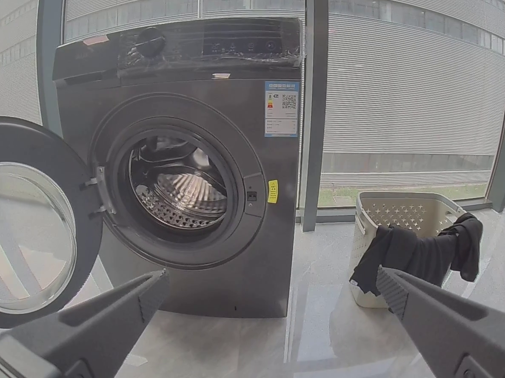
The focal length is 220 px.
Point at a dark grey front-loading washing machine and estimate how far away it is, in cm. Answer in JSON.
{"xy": [179, 117], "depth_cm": 42.3}
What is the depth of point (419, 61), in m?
0.98
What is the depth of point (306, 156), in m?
1.02
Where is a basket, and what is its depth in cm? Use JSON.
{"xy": [426, 215], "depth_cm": 74.3}
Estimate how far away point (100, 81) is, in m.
0.39
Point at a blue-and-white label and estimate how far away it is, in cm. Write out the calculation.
Pixel: (281, 104)
Endpoints: (282, 81), (282, 136)
Apparent size = 136 - 81 = 55 px
True size ≈ 10.7 cm
Depth = focal length · true size / apparent size = 220 · 10.7 / 55 = 42.8 cm
